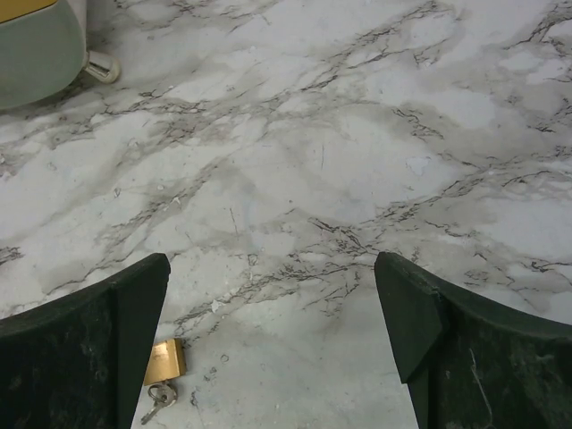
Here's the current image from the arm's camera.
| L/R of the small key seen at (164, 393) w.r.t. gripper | left |
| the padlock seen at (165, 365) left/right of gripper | left |
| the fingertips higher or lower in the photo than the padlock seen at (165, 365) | higher |
